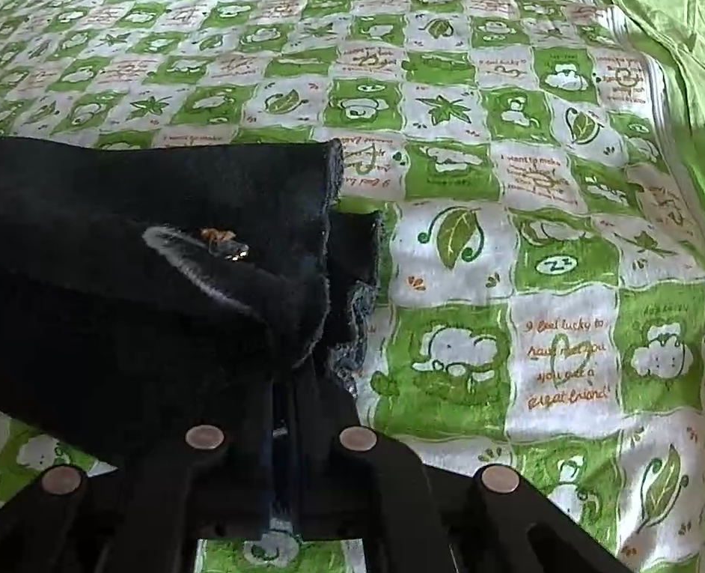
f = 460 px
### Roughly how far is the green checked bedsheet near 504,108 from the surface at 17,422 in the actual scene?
Approximately 261 mm

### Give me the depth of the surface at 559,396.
Approximately 133 mm

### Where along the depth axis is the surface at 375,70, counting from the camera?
Approximately 242 mm

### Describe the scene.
A dark piece of fabric with frayed edges lies folded on a patterned sheet of green and white squares. The squares show leaves, cartoon figures and orange writing. A black gripper reaches in from the bottom, with its jaws at the dark fabric.

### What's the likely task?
Folding or moving a dark cloth

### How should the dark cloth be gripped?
Pinch a fold of it firmly between the jaws, without catching the sheet underneath.

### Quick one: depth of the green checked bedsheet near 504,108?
Approximately 220 mm

